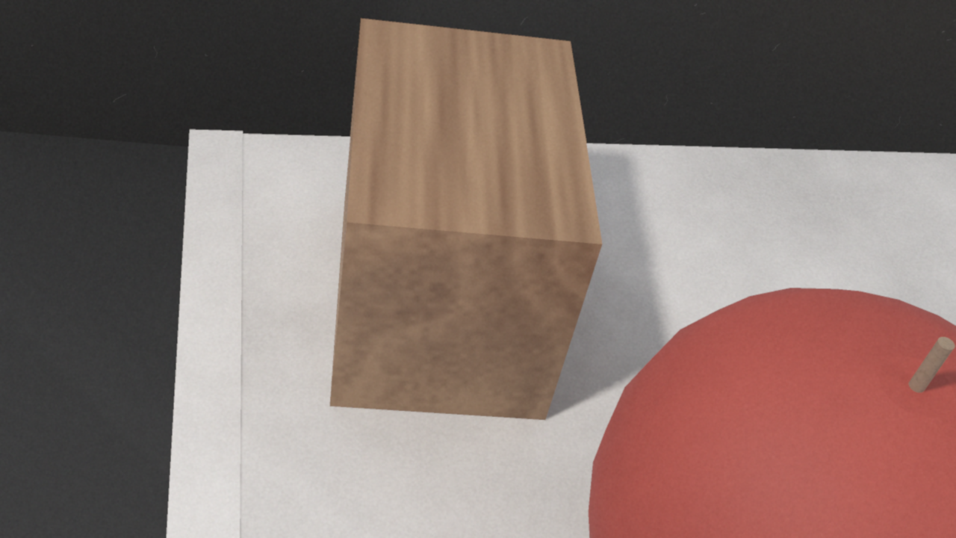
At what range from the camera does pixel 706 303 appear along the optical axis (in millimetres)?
287

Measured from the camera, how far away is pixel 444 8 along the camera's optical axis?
573mm

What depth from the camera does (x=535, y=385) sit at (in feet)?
0.800

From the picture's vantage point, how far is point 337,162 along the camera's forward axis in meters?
0.303

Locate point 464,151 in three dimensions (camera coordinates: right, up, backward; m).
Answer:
(-0.003, 0.024, -0.226)

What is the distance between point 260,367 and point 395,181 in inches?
2.43

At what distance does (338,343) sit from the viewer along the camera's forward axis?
23.2 cm

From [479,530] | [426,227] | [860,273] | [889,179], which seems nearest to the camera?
[426,227]

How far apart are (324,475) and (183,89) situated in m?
0.413

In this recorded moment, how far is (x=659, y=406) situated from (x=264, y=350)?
0.106m

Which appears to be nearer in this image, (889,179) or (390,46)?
(390,46)

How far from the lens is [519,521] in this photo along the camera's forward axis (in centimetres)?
23.4

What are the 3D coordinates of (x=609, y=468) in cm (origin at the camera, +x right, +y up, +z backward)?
(2.2, -3.4, -18.9)

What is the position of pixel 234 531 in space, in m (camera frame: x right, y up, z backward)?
(-0.048, -0.052, -0.222)

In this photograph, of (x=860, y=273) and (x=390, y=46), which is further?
(x=860, y=273)

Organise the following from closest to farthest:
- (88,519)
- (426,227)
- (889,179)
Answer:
(426,227) → (889,179) → (88,519)

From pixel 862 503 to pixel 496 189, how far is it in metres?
0.093

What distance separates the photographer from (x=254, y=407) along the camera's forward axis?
24.4 cm

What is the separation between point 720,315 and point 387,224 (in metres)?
0.063

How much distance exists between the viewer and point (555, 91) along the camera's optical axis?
0.245 metres

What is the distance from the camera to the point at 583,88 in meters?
0.614

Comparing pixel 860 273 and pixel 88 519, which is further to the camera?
pixel 88 519

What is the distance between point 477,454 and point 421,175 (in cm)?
6.5
